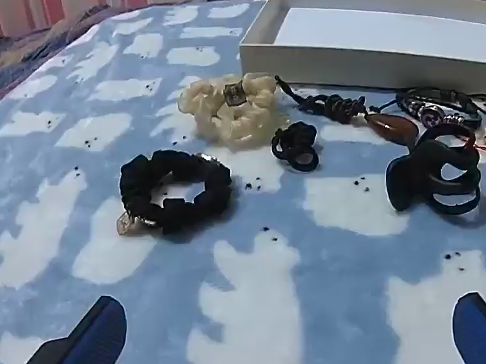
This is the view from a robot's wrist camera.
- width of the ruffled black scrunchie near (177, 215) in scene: 61 millimeters.
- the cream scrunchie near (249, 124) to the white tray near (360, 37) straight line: 230 millimeters.
